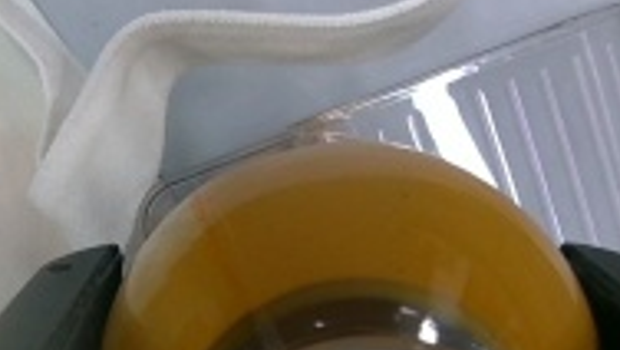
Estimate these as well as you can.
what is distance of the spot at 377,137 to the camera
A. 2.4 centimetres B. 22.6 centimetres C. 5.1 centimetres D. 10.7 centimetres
B
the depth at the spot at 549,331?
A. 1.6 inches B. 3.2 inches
B
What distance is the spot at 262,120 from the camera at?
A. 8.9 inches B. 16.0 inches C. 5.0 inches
A
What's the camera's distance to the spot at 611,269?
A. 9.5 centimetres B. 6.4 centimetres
A
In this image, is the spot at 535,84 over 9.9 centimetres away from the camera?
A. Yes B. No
A
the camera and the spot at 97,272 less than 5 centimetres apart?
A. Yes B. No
B
